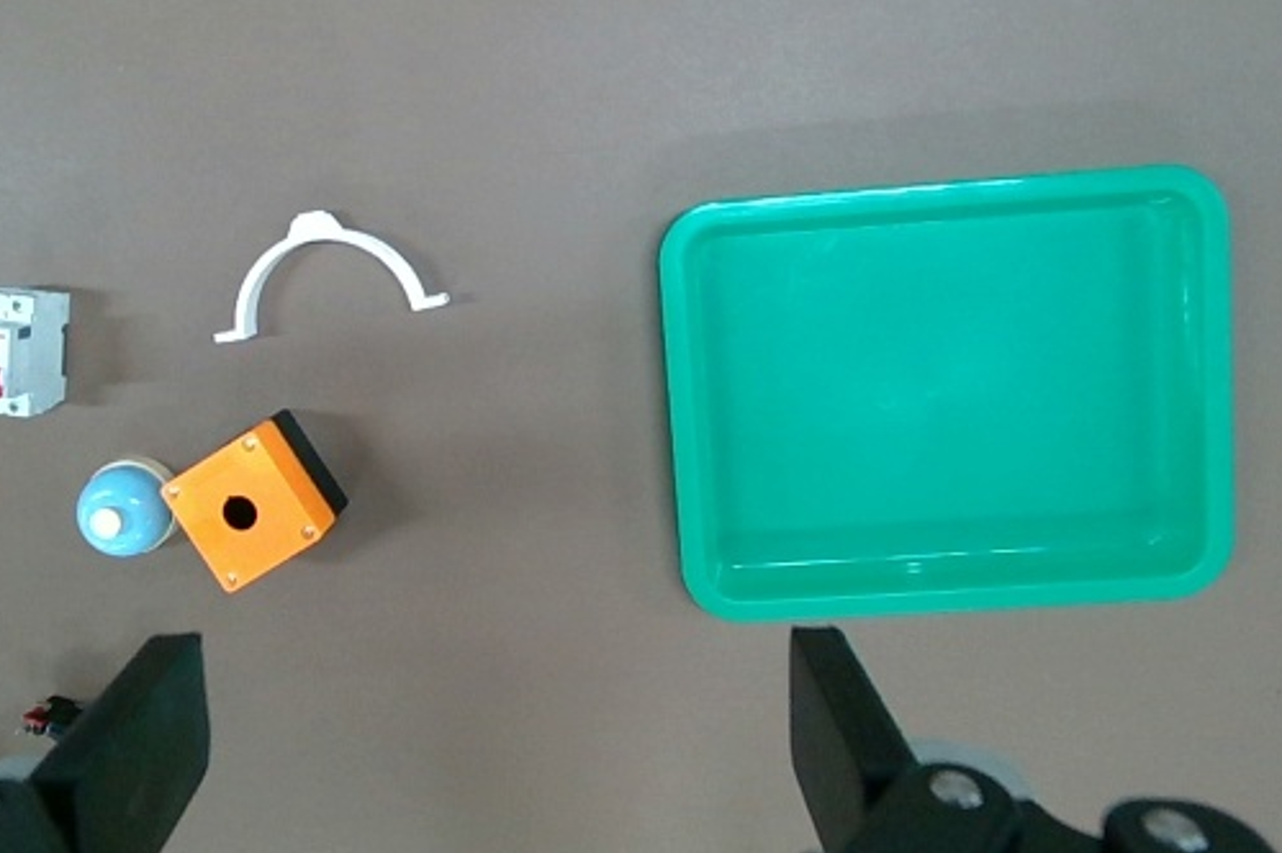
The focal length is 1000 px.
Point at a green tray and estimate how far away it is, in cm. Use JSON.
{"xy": [949, 391], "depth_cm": 61.6}
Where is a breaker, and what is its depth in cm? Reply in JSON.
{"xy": [11, 348], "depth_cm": 59.6}
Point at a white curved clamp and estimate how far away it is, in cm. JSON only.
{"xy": [314, 229], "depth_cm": 62.1}
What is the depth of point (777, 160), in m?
0.611
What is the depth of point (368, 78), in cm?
62.2
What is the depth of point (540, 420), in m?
0.640
